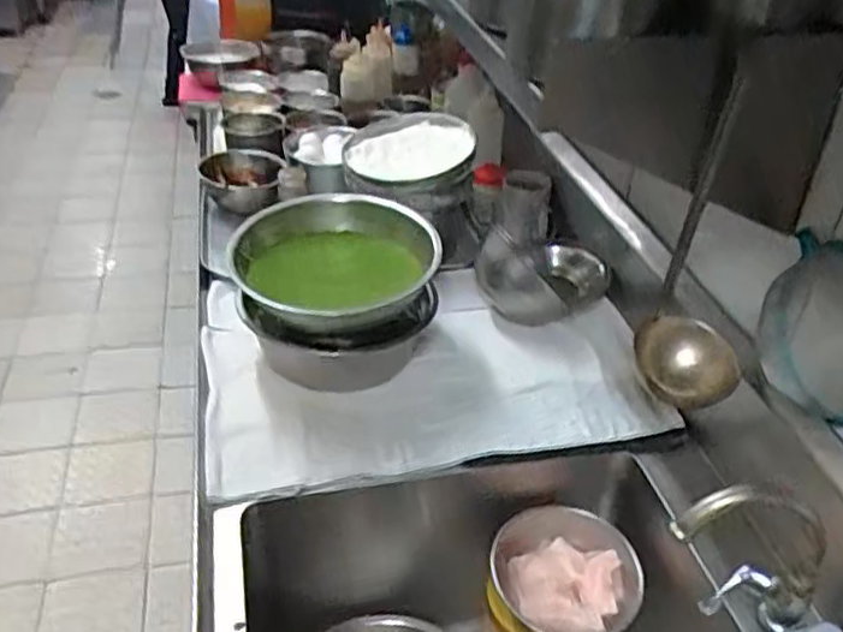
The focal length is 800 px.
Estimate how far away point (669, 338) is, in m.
0.788
